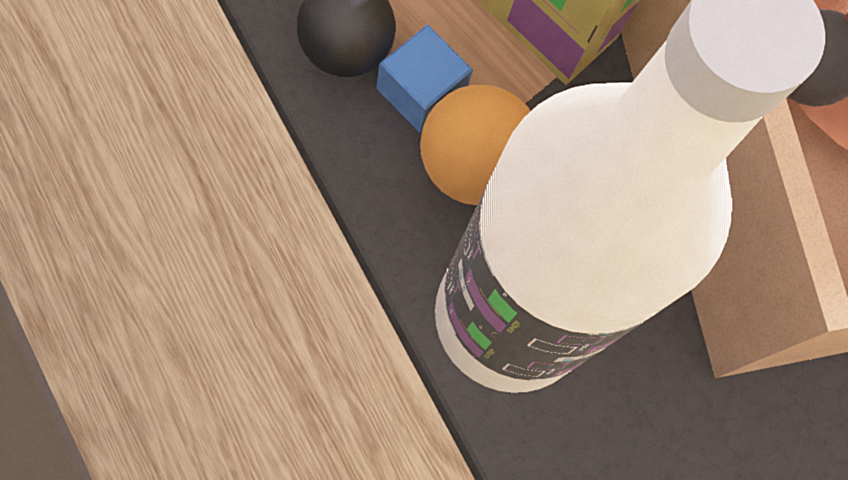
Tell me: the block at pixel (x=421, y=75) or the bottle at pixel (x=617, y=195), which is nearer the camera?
The bottle

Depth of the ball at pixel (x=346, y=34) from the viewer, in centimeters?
About 49.9 cm

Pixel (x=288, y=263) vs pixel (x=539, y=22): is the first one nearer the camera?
No

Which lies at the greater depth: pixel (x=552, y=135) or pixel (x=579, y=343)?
Pixel (x=579, y=343)

